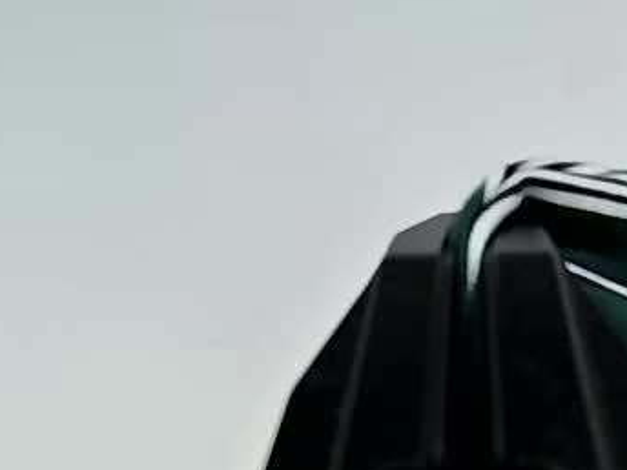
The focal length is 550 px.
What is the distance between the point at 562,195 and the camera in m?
0.08

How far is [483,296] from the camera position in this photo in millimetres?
66

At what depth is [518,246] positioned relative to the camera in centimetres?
7.1

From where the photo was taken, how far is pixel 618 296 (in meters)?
0.08
